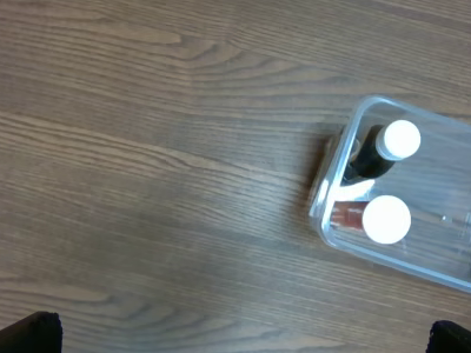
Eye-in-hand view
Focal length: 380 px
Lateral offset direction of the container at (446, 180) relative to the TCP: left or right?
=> Right.
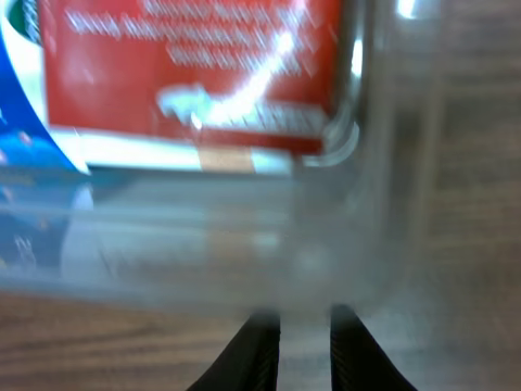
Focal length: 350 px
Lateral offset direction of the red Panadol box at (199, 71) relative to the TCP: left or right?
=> Left.
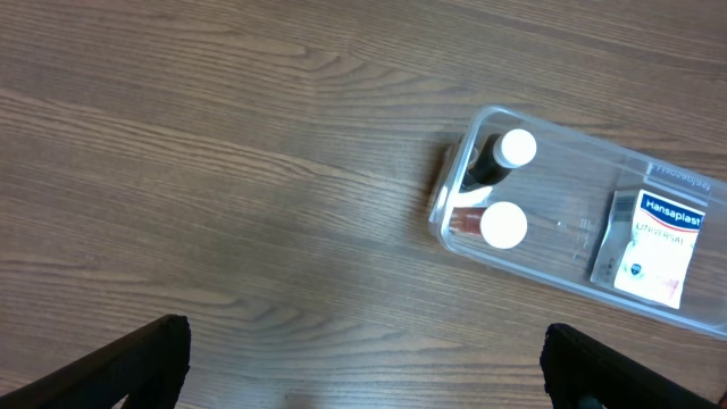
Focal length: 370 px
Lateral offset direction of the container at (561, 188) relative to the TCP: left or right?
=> Right.
